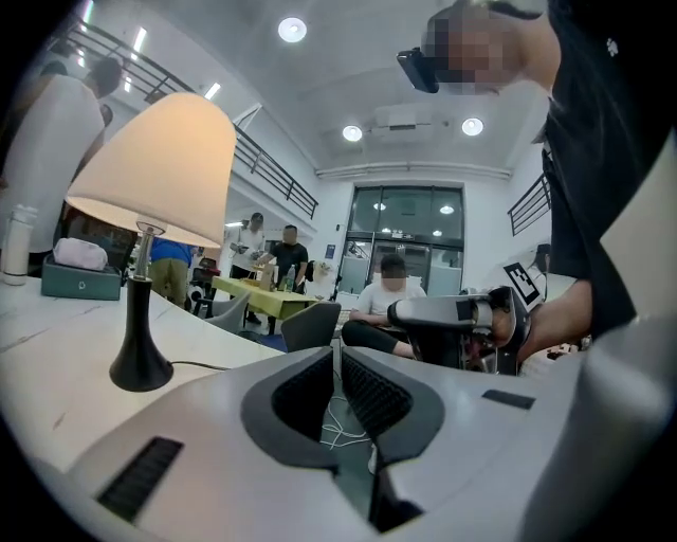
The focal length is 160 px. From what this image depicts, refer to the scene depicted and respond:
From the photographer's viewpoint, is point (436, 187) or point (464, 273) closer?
point (464, 273)

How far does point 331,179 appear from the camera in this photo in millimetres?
5229

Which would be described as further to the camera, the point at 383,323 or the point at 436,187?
the point at 436,187

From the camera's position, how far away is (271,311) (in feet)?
3.909

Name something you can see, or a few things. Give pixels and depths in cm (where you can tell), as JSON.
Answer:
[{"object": "cord", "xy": [212, 367]}, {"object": "lit shade", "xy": [159, 165]}, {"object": "yellow-green table", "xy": [255, 291], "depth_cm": 129.9}]

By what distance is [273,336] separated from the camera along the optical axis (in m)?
1.156

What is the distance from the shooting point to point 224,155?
14.1 centimetres

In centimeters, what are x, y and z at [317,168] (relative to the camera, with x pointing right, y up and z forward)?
(-75.4, 359.2, 499.4)

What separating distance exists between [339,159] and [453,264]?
16.167 feet

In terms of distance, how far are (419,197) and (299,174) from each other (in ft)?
12.209

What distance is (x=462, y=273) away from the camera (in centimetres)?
347.8

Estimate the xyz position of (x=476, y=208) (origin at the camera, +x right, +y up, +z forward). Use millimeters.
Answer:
(3669, 1722, 3368)

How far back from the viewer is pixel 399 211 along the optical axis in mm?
4560

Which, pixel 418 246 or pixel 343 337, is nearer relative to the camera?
pixel 343 337

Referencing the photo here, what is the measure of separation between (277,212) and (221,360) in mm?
3978

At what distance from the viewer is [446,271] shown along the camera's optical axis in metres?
3.790

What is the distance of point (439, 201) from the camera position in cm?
413.9

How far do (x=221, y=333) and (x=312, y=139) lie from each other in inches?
228.75
